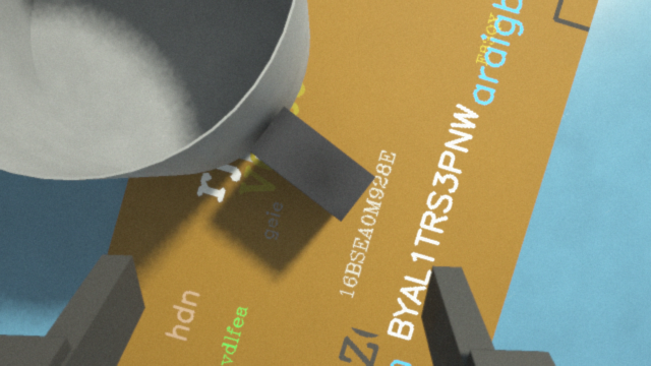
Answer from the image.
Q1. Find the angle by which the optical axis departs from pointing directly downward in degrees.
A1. 2

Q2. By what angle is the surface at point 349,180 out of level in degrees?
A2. 0

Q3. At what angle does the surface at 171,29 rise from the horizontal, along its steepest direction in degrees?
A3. 0

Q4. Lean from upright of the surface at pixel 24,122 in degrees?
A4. 0

